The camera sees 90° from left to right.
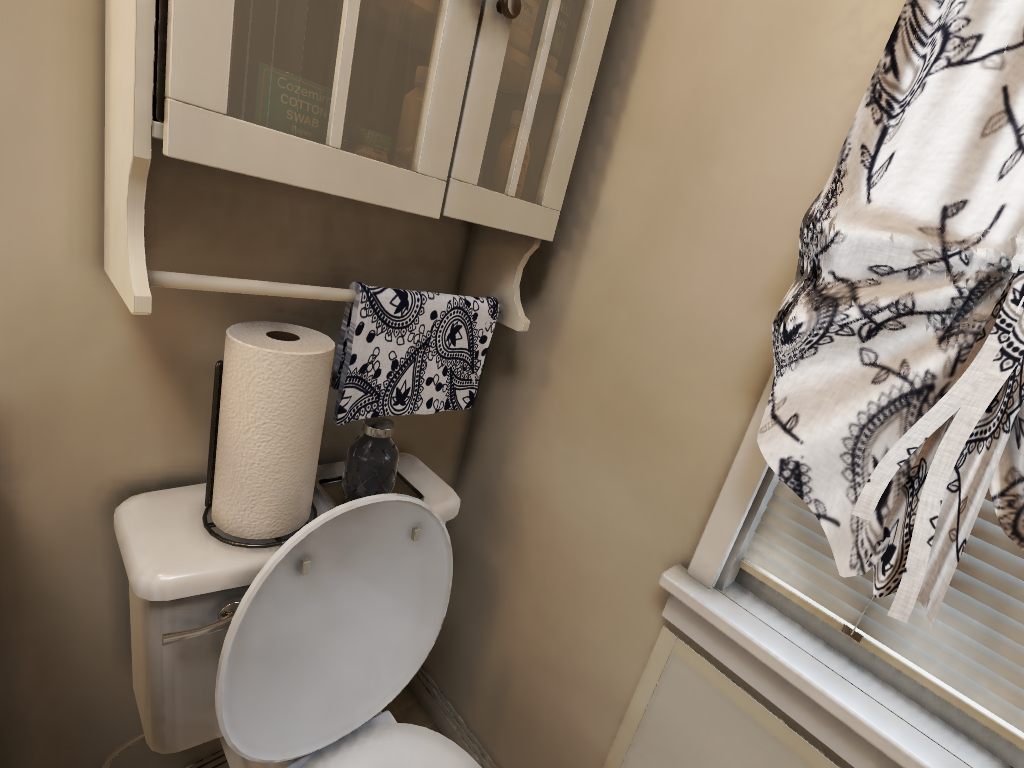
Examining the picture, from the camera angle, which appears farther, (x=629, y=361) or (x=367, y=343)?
(x=629, y=361)

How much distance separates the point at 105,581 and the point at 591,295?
90.9 cm

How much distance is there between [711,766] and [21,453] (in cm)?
108.3

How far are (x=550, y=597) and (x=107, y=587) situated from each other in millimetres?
754

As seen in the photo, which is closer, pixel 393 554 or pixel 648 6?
pixel 393 554

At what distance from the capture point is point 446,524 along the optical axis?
127.4 centimetres

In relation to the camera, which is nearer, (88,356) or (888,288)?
(888,288)

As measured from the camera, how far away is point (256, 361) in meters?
0.61

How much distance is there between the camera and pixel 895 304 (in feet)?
1.73

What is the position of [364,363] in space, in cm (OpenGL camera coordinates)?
(-22.2, 3.1, -76.5)

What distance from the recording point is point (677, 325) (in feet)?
2.68

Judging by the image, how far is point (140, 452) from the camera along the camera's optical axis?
2.426 ft

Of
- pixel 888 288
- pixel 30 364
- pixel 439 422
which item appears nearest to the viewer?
pixel 888 288

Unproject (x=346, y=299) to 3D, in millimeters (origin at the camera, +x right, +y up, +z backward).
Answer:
(-233, 119, -715)

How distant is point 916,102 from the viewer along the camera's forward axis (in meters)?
0.53

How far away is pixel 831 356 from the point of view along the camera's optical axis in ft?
1.99

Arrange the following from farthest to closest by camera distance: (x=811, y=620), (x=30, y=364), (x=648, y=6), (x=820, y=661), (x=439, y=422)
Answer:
(x=439, y=422), (x=648, y=6), (x=811, y=620), (x=820, y=661), (x=30, y=364)

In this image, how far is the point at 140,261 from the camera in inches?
20.49

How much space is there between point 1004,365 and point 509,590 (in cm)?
92.9

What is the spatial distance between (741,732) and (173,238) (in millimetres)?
1072

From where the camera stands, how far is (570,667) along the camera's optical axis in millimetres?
1006

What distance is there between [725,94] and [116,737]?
145.8 centimetres

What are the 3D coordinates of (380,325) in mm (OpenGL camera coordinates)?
(-196, 87, -758)
